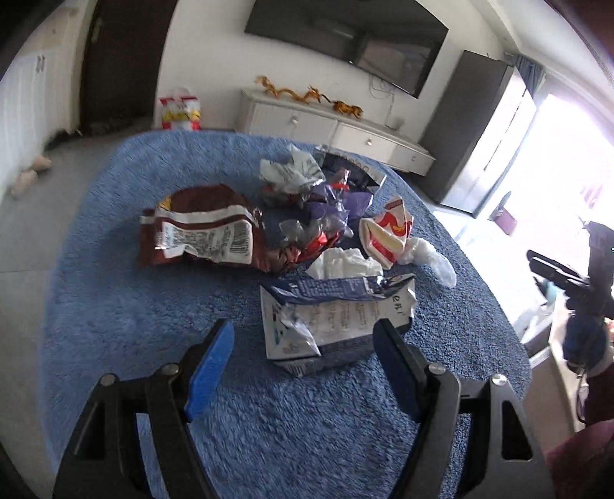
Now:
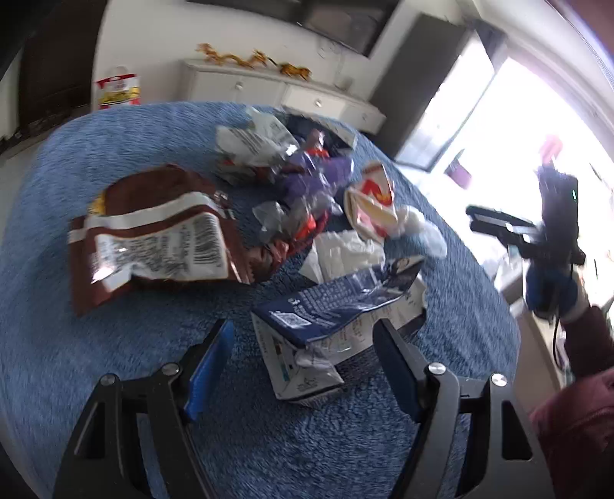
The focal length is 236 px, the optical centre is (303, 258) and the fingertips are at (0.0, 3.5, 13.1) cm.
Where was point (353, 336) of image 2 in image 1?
[340, 326]
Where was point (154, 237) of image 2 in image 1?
[204, 232]
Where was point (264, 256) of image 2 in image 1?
[281, 256]
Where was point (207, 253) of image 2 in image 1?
[239, 246]
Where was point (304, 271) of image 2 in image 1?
[309, 271]
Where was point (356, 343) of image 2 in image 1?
[341, 332]
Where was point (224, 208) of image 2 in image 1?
[259, 221]
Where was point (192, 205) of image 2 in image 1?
[235, 214]
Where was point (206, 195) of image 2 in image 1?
[246, 209]
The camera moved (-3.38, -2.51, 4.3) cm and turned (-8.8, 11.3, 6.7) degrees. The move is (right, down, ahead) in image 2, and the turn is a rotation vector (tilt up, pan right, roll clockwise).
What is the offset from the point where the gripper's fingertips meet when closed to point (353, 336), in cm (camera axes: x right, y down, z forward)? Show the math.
In image 1: (340, 326)
Lens distortion: small
Corrected for the turn = (340, 326) rotated by (8.8, -11.3, -6.7) degrees = (298, 286)
Shift in x = 298 - 353 = -55 px
Pixels from centre = 298 - 303 = -5 px
Depth = (focal length * move right - pixels from centre * move ahead) / shift = (236 * (-3.38) - (-5) * 4.3) / (-55) = (-797.68 - (-21.5)) / (-55) = -776.18 / (-55) = 14.1 cm
Right of the camera: about 3.2 cm
Down from the camera: about 4.9 cm
From the fingertips = (right, down, depth) - fingertips = (3.2, 4.9, 14.1) - (0.0, 3.5, 13.1) = (3.2, 1.4, 1.0) cm
Between the fingers? maybe
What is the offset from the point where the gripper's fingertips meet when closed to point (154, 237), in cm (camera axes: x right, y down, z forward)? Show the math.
In image 1: (204, 232)
Lens distortion: significant, but it mostly cancels in the depth
Corrected for the turn = (204, 232) rotated by (8.8, -11.3, -6.7) degrees = (135, 206)
Shift in y = 206 - 237 = -31 px
Pixels from centre = 206 - 258 = -52 px
Depth = (focal length * move down - pixels from centre * move ahead) / shift = (236 * (-2.51) - (-52) * 4.3) / (-31) = (-592.36 - (-223.6)) / (-31) = -368.76 / (-31) = 11.9 cm
Right of the camera: about -8.8 cm
Down from the camera: about -1.3 cm
From the fingertips = (right, down, depth) - fingertips = (-8.8, -1.3, 11.9) - (0.0, 3.5, 13.1) = (-8.8, -4.8, -1.2) cm
Between the fingers? no
